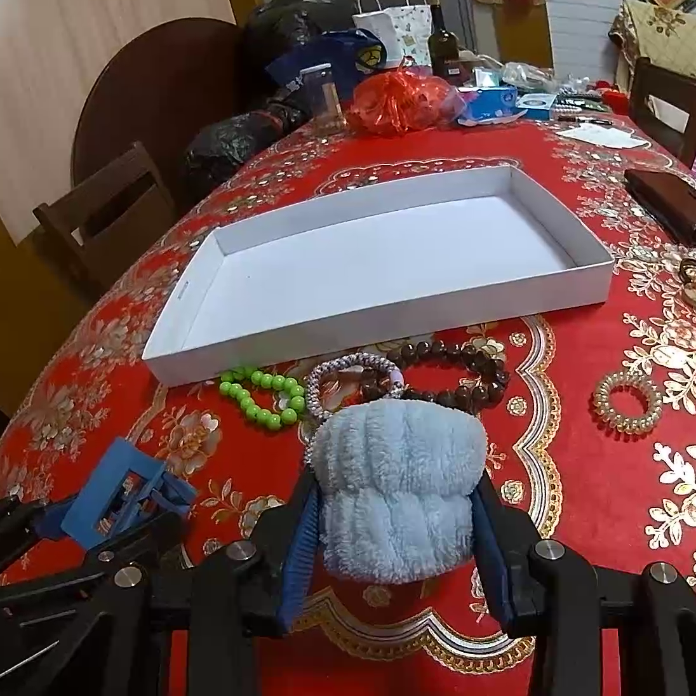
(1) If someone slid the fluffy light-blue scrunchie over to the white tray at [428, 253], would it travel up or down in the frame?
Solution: Up.
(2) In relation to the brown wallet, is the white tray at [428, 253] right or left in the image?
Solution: Left.
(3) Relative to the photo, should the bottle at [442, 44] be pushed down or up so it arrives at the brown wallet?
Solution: Down.
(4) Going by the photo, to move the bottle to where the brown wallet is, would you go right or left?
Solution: Right.
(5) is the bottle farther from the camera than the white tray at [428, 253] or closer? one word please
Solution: Farther.
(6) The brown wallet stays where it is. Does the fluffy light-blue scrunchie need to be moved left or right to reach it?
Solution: Right.
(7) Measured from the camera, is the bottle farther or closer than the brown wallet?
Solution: Farther.
